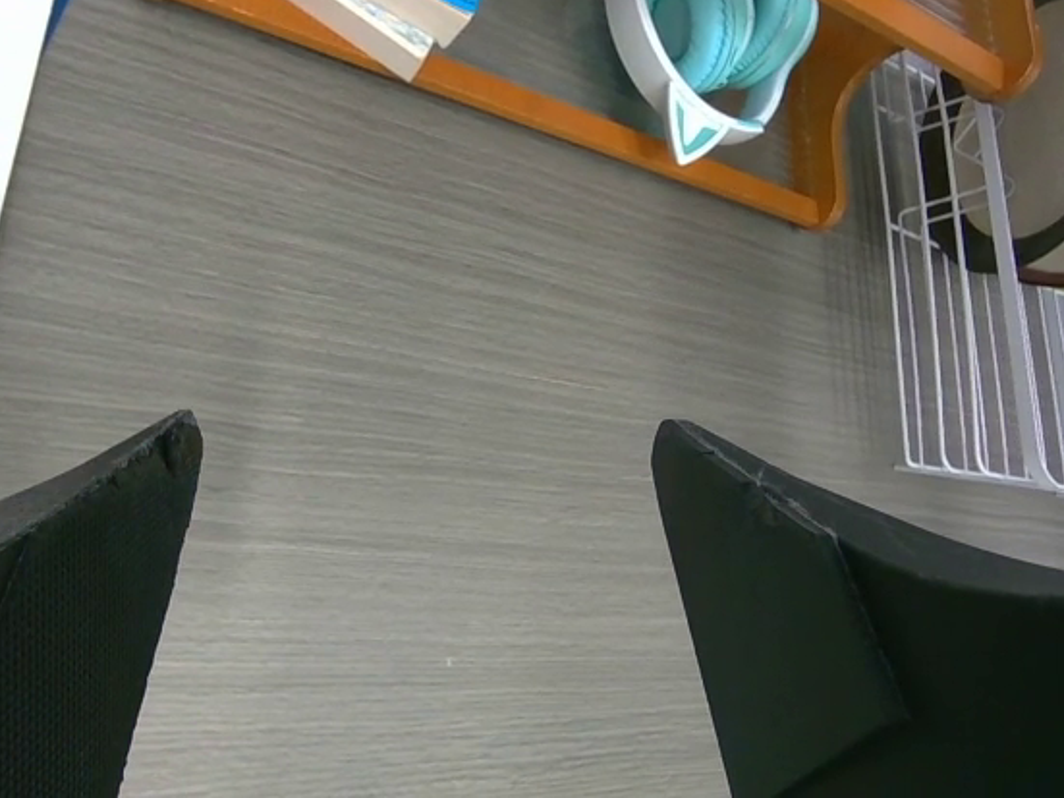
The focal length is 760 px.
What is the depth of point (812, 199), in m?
0.562
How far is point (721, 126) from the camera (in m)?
0.476
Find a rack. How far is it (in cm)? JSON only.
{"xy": [978, 406], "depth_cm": 64.4}
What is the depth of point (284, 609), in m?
0.349
